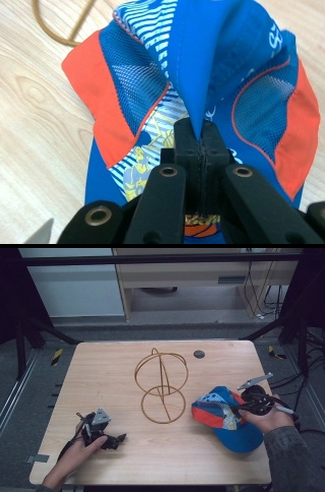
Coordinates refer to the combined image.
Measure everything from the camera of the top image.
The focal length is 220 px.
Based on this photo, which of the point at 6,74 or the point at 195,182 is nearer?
the point at 195,182

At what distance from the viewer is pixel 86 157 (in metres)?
0.216

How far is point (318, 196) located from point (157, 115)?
0.523 ft

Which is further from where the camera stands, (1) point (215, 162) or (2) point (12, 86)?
(2) point (12, 86)

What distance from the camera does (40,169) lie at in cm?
21.9

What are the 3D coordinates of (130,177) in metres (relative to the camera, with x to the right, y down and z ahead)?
(-0.019, 0.034, 0.137)

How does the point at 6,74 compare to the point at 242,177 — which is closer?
the point at 242,177

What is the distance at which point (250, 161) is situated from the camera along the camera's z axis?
133 millimetres

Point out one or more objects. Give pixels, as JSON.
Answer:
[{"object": "blue cap", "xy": [198, 61]}]

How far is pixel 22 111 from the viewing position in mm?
238

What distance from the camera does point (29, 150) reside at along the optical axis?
22.5 cm

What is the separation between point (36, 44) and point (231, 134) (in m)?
0.243

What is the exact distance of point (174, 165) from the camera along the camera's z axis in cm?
7.5

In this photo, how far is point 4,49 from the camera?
261mm

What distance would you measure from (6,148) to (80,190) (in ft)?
0.298

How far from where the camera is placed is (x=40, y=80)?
0.803 ft

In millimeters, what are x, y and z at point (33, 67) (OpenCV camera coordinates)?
(-142, -60, 250)

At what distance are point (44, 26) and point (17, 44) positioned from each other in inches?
1.42
